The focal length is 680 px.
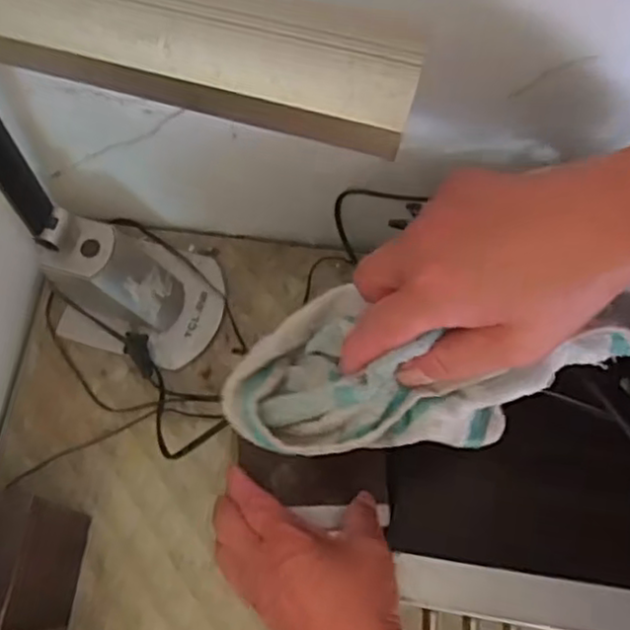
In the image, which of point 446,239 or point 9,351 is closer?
point 446,239

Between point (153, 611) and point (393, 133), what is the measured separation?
1.454 ft

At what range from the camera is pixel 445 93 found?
0.481 m

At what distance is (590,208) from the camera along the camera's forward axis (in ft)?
0.884

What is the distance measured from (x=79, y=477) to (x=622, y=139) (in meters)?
0.500

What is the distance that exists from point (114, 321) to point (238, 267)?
13.2 centimetres

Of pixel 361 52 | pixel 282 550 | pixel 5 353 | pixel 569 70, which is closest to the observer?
pixel 361 52

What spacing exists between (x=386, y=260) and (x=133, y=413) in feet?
1.117

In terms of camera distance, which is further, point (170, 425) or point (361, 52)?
point (170, 425)

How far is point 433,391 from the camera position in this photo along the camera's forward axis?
13.24 inches

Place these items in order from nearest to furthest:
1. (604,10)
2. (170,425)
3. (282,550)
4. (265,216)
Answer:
(282,550)
(604,10)
(170,425)
(265,216)

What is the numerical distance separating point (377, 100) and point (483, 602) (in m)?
0.304

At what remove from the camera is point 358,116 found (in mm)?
276

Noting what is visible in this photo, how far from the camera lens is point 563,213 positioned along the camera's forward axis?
273mm

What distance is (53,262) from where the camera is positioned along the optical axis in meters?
0.555

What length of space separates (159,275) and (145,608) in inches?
11.33

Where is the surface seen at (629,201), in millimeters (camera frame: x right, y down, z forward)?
(113, -41, 270)

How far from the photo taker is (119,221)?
668 millimetres

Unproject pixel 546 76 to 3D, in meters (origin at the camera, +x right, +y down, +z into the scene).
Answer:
(0.144, -0.150, 0.465)

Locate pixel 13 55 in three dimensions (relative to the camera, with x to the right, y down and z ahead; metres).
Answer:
(-0.132, -0.113, 0.287)

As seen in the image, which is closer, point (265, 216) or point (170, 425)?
point (170, 425)

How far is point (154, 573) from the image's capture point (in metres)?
0.555

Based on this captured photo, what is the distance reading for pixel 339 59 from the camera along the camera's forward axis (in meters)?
0.275
